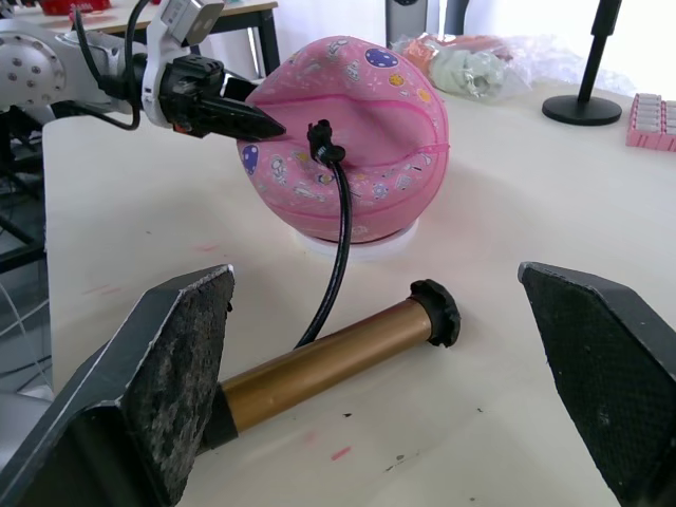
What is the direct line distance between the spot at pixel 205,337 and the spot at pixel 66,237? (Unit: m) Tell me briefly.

~0.426 metres

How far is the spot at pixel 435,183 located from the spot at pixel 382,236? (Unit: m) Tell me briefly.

Roughly 0.056 metres in a straight line.

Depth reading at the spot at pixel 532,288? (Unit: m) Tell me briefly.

Maybe 0.098 metres.

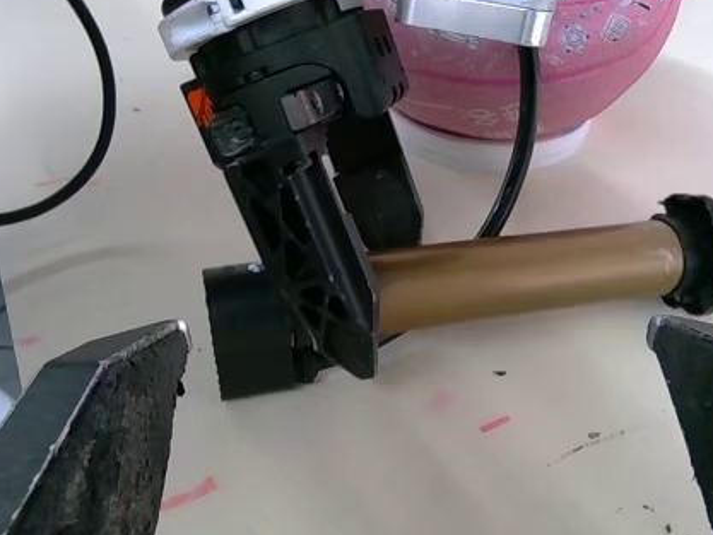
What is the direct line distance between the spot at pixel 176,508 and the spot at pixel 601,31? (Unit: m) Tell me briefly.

~0.242 metres

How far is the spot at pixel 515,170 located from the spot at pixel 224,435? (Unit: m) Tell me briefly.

Roughly 0.140 metres in a straight line.

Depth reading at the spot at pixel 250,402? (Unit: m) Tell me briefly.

Maybe 0.232 metres.

